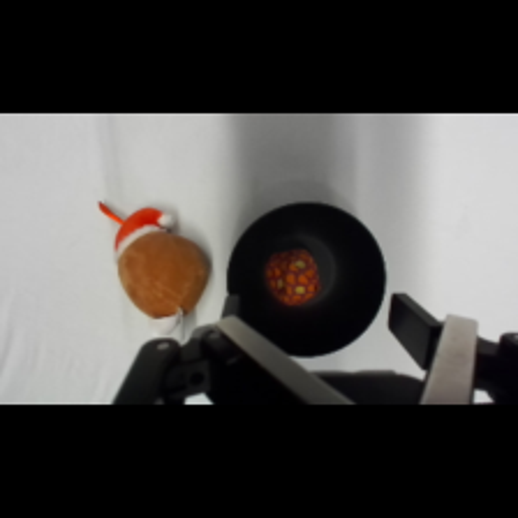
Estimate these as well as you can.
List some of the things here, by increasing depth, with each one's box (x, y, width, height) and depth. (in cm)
- brown plush toy: [99, 204, 109, 129]; 29.5 cm
- black bowl: [227, 204, 159, 154]; 34.8 cm
- orange patterned ball: [266, 250, 55, 55]; 36.0 cm

